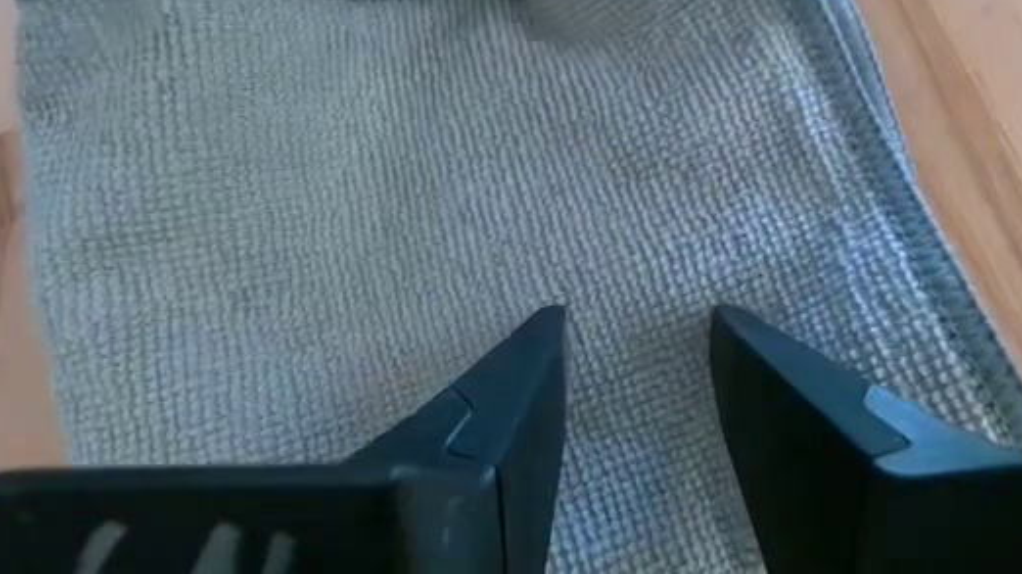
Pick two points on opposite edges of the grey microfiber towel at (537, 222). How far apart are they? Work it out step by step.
Real size ≈ 18.2 cm
Edges: (33, 257), (919, 196)
Size in the image = √((919 − 33)² + (257 − 196)²) = 888 px
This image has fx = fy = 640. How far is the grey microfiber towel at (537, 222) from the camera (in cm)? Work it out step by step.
Depth = focal length × real size / size in the image = 640 × 18.2 / 888 = 13.1 cm
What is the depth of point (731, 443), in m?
0.094
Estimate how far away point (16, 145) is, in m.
0.156
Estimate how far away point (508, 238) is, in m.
0.127
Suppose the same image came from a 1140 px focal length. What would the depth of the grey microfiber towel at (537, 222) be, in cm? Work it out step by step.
Depth = focal length × real size / size in the image = 1140 × 18.2 / 888 = 23.4 cm
